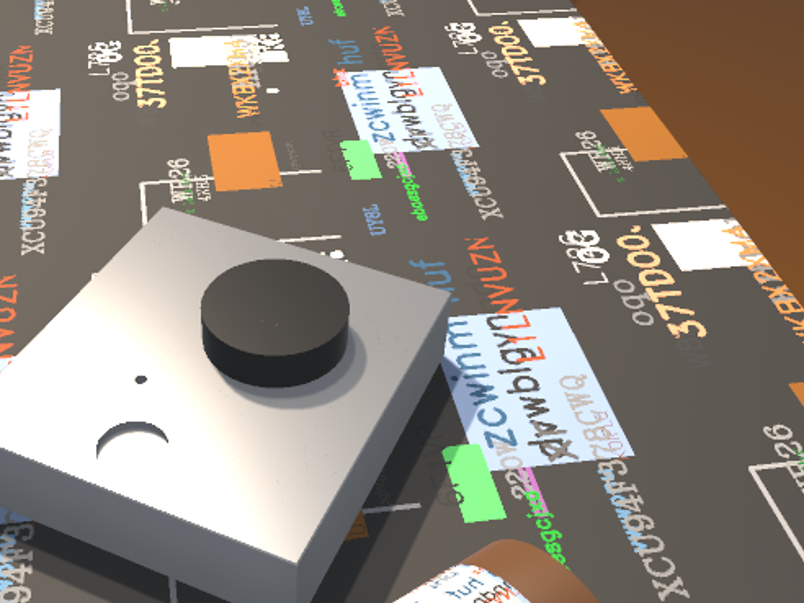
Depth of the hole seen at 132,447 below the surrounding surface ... 0.3 cm
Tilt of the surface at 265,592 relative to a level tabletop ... 90 degrees
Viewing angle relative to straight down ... 50 degrees
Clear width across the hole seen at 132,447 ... 2.3 cm
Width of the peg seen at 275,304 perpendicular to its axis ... 5.1 cm
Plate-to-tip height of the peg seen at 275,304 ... 1.5 cm
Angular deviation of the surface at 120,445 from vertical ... 90 degrees
